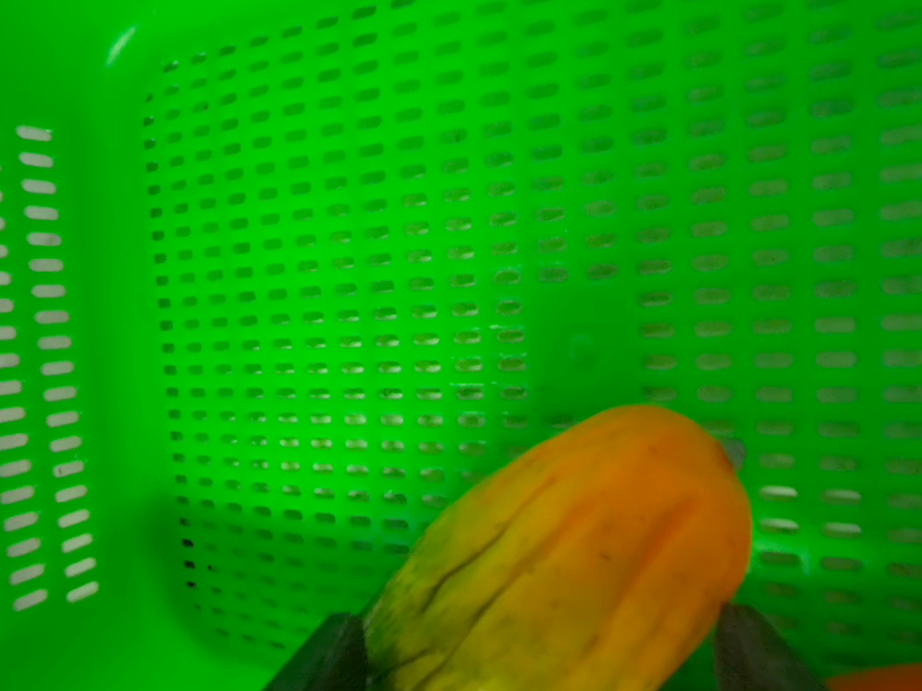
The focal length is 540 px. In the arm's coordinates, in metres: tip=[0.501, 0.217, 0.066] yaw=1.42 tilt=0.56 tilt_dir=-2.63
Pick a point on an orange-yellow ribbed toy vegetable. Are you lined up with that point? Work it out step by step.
Orange-yellow ribbed toy vegetable: at (556, 593)
Where the gripper would land: (528, 636)
Gap right in the picture ~ 0.006 m
Gap up in the picture ~ 0.009 m
Picture right, in the arm's axes = (cos(yaw), sin(yaw)) = (cos(1.42), sin(1.42)) = (0.150, 0.989)
Picture up, in the arm's axes = (-sin(yaw), cos(yaw)) = (-0.989, 0.150)
Move = gap right * picture right + gap up * picture up = 0.006 * (0.150, 0.989) + 0.009 * (-0.989, 0.150) = (-0.008, 0.007) m
Target = tip + move = (0.501, 0.217) + (-0.008, 0.007) = (0.493, 0.224) m
Distance to move = sqrt((-0.008)**2 + 0.007**2) = 0.011 m
Lined up (within 0.02 m)? 0.011 < 0.02, so yes
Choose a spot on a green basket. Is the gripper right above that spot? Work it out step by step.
Green basket: at (288, 177)
Where the gripper would land: (528, 636)
Gap right in the picture ~ -0.085 m
Gap up in the picture ~ 0.089 m
Picture right, in the arm's axes = (cos(yaw), sin(yaw)) = (cos(1.42), sin(1.42)) = (0.150, 0.989)
Picture up, in the arm's axes = (-sin(yaw), cos(yaw)) = (-0.989, 0.150)
Move = gap right * picture right + gap up * picture up = -0.085 * (0.150, 0.989) + 0.089 * (-0.989, 0.150) = (-0.101, -0.071) m
Target = tip + move = (0.501, 0.217) + (-0.101, -0.071) = (0.400, 0.146) m
Distance to move = sqrt((-0.101)**2 + (-0.071)**2) = 0.123 m
Lined up (within 0.02 m)? 0.123 >= 0.02, so no
